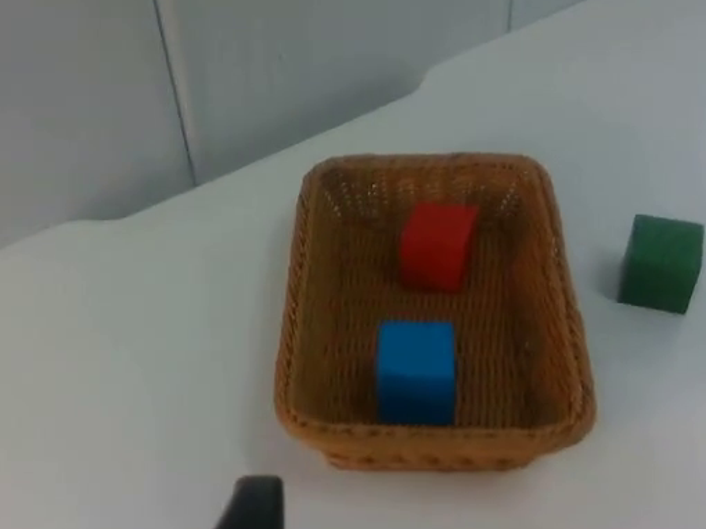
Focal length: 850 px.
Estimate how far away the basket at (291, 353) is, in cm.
56.2
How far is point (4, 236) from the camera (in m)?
0.754
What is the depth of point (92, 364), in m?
0.652
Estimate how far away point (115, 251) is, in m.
0.745
